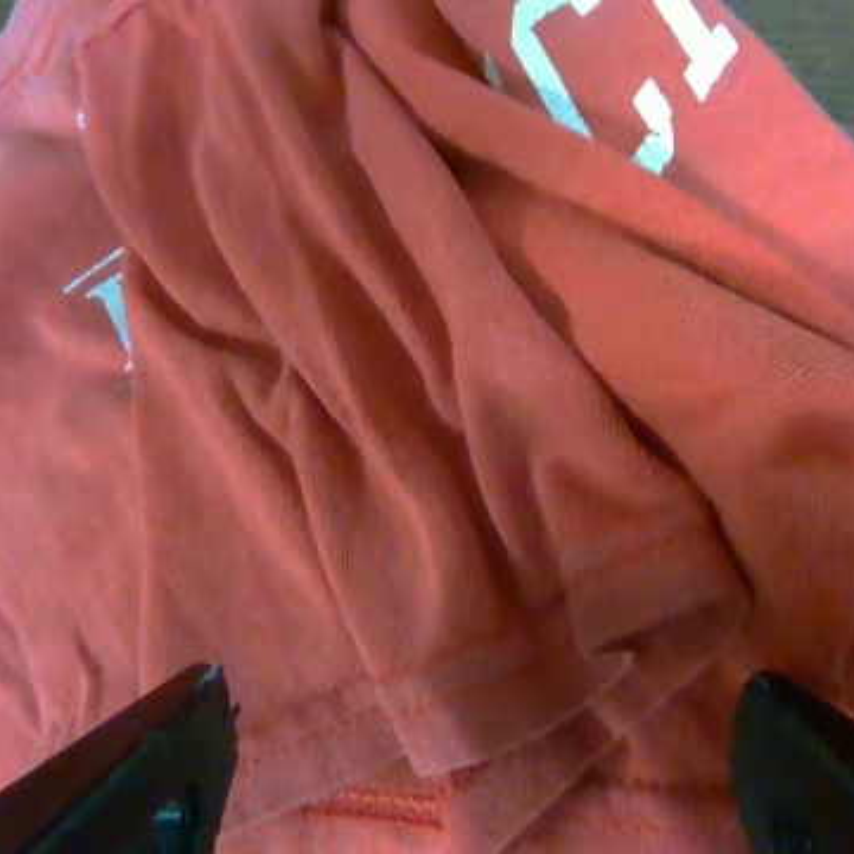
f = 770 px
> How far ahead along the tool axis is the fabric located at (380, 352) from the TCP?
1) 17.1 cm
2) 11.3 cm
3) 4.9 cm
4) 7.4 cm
3
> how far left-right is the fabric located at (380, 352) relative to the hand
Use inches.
left: 0.7 in
